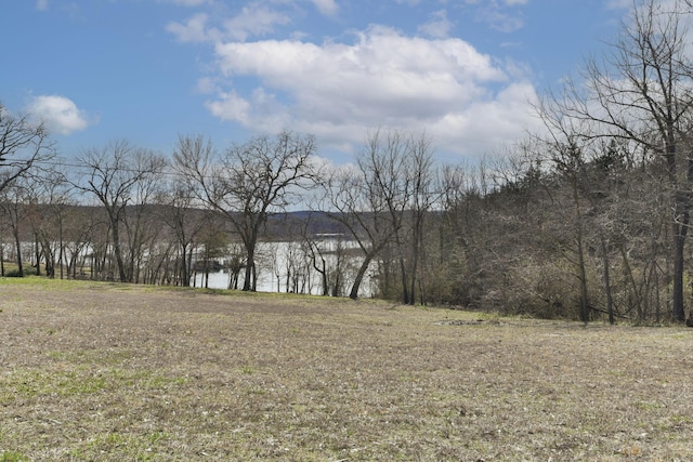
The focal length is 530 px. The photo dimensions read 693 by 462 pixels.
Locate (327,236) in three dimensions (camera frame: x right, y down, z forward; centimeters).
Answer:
(-181, 52, 5022)

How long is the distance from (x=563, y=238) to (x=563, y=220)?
94cm

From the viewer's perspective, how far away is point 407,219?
121ft

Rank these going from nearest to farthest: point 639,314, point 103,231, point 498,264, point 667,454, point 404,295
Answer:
point 667,454 < point 639,314 < point 498,264 < point 404,295 < point 103,231

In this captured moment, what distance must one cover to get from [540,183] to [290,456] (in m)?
29.6

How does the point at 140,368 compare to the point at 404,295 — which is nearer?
the point at 140,368

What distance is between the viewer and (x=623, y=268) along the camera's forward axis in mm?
23547

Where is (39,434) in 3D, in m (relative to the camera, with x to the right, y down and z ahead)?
(-3.11, 2.06, 5.34)

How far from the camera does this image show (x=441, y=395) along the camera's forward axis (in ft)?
24.9

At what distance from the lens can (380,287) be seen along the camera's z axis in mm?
40375

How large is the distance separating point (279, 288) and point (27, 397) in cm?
5704

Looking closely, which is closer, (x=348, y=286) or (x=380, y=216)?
(x=380, y=216)

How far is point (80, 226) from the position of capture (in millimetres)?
50156

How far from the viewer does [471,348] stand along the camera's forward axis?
12.3 meters

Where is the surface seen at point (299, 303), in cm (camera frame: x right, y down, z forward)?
(-243, 375, 2720)

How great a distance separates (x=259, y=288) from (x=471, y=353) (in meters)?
53.8

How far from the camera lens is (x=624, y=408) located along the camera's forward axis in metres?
6.95

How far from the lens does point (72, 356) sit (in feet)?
30.5

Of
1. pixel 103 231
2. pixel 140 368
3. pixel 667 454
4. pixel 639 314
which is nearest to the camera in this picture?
pixel 667 454

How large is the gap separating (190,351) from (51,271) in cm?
4420

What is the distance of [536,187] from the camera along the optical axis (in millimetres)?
35969

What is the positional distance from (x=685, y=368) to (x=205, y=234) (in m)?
38.9

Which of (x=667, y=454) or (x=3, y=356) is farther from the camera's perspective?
(x=3, y=356)
